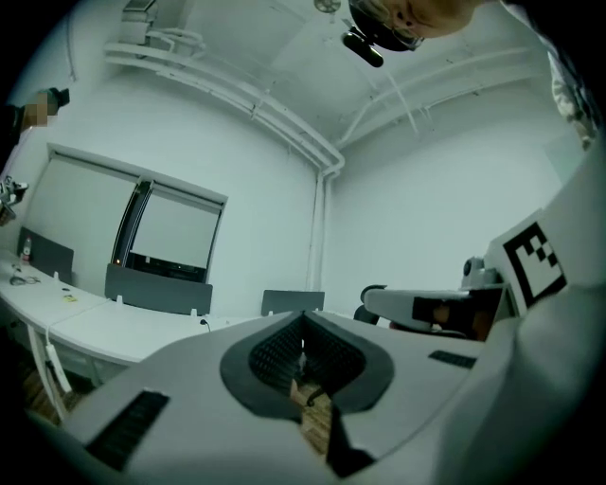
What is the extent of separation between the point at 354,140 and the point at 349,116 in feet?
1.316

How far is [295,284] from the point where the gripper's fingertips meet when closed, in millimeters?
1535

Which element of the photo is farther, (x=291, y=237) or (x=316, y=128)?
(x=316, y=128)

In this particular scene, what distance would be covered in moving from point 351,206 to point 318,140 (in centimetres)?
97.9

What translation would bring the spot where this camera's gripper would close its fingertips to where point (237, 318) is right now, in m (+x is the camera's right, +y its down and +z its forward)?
(-0.549, 0.577, 0.907)

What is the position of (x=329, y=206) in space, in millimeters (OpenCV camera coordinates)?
(378, -515, 2087)

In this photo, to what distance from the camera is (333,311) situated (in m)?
1.676

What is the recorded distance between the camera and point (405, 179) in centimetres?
145.3

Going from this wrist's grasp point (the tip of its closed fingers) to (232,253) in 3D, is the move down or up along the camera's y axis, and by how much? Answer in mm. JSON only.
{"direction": "down", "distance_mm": 52}

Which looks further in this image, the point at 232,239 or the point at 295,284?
the point at 295,284

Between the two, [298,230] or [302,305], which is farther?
[298,230]

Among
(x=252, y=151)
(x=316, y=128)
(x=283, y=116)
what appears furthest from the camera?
(x=316, y=128)

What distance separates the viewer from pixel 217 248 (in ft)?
3.544

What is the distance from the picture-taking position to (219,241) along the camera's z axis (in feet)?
3.613

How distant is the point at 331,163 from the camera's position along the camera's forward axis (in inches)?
75.48

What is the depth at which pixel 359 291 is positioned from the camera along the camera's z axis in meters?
1.543

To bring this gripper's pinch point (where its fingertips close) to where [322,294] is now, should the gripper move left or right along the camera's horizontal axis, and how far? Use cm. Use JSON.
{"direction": "right", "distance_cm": 21.5}

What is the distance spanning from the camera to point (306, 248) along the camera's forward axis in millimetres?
1763

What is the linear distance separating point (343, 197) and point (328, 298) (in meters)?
1.465

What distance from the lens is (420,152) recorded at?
1.353 meters

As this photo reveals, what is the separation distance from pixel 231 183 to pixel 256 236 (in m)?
0.567

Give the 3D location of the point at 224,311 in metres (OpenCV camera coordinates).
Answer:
(-0.661, 0.587, 1.039)

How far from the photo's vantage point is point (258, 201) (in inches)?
55.23

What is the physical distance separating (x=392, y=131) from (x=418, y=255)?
1948 millimetres

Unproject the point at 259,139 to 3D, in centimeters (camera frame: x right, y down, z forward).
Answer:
(-53.6, -124.3, 149.1)

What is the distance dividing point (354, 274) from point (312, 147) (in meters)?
1.701

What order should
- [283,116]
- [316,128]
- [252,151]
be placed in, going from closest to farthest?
[252,151] → [283,116] → [316,128]
